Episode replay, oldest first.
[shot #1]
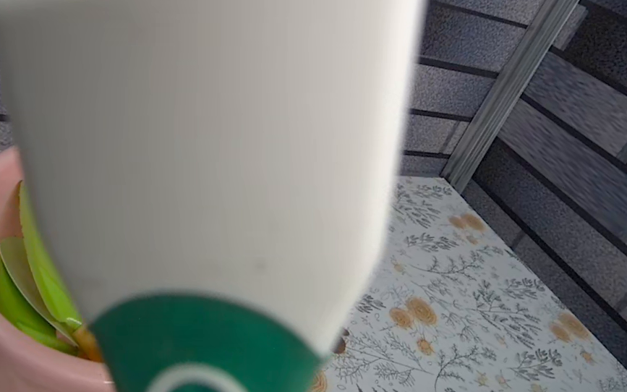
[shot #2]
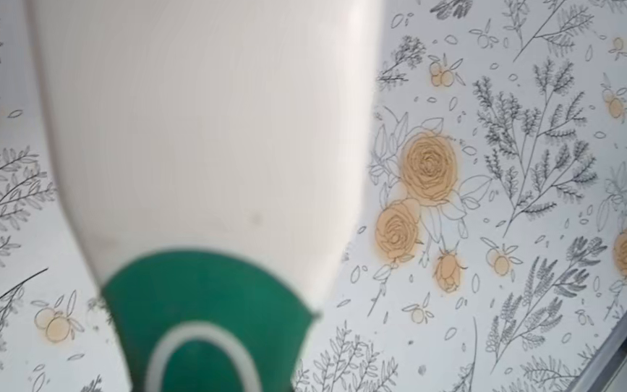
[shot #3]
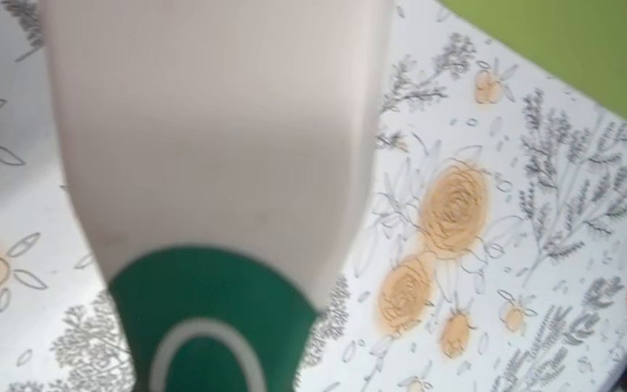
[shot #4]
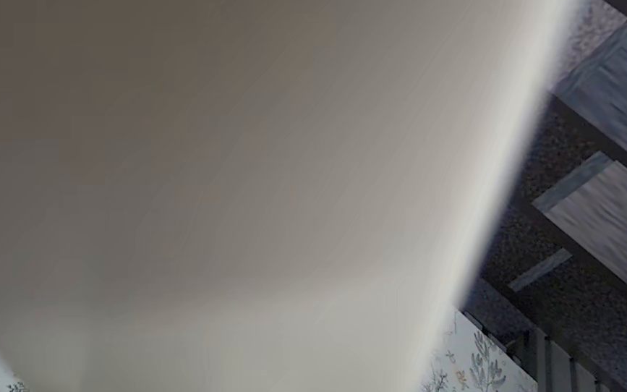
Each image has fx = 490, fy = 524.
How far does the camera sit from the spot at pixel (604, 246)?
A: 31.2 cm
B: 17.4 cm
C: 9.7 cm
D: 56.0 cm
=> D
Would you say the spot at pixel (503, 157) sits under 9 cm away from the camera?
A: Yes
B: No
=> A
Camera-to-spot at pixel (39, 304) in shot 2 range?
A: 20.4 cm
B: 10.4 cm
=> A
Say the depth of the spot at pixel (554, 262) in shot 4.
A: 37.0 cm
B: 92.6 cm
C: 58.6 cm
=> C
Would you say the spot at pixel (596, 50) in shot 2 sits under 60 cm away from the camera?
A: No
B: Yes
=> B
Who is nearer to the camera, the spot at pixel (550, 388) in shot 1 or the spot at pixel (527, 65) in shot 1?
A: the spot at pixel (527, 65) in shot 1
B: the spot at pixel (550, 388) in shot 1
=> B
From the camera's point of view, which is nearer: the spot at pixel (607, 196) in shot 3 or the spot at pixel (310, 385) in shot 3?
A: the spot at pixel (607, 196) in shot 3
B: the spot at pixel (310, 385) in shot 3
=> B
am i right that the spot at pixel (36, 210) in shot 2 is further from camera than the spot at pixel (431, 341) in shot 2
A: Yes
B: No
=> B
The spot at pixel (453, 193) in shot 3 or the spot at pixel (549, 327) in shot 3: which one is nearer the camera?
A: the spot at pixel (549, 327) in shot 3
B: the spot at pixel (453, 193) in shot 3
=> B
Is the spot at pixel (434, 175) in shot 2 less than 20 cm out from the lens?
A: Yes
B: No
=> B
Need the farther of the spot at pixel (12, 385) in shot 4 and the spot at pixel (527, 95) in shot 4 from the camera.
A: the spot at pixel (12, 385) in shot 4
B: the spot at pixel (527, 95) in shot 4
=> A
